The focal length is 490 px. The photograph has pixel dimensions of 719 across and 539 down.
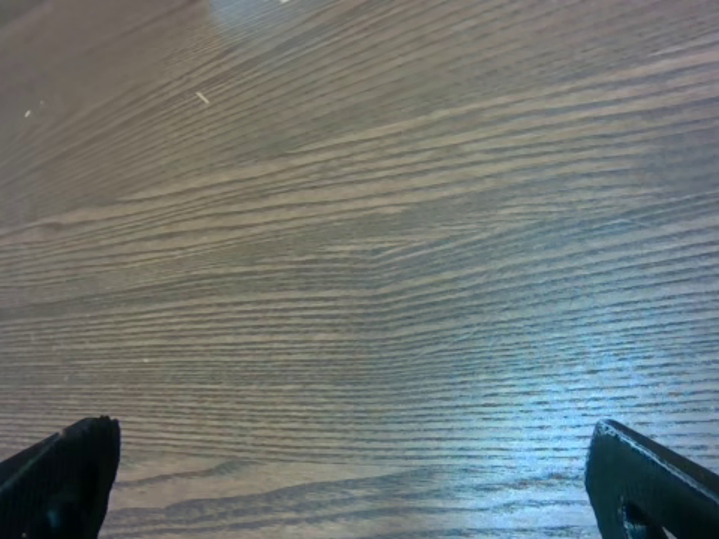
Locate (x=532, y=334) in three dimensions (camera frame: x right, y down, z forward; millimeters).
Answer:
(62, 23, 175)

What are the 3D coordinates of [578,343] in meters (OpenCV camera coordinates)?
(0.075, 0.025, 0.168)

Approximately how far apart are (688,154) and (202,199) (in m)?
0.241

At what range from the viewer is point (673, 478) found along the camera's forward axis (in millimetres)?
71

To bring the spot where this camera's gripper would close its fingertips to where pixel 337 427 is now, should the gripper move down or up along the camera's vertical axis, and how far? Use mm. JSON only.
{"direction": "down", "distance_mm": 27}

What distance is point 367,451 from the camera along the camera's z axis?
18.1 centimetres

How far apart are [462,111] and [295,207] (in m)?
0.095

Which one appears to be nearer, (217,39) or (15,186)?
(217,39)

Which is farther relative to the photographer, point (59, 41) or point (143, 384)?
point (59, 41)

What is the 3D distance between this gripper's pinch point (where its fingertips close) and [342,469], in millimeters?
96

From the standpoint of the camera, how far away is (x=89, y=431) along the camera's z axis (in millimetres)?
86

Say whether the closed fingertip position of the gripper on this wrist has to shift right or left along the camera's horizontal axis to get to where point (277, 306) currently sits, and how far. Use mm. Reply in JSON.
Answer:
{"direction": "left", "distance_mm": 36}

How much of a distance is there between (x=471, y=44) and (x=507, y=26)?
1.9 cm

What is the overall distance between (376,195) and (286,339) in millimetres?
80

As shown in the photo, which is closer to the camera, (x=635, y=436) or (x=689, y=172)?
(x=635, y=436)

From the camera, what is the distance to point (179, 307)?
0.841 ft

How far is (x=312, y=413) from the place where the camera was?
0.197 metres

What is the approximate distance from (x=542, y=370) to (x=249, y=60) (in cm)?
28.6

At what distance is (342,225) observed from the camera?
0.235 m

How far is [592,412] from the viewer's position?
15.7 cm

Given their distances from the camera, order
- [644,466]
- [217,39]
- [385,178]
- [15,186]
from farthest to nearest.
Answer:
1. [15,186]
2. [217,39]
3. [385,178]
4. [644,466]

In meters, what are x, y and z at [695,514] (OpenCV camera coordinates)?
(0.046, 0.033, 0.067)

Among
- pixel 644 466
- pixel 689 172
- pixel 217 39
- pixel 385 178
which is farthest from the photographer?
pixel 217 39

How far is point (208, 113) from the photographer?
33.0cm

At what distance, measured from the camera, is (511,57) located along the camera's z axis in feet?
0.780

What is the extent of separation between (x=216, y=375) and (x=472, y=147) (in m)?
0.159

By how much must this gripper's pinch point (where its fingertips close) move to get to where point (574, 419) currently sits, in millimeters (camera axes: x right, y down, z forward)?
(72, 14, 63)
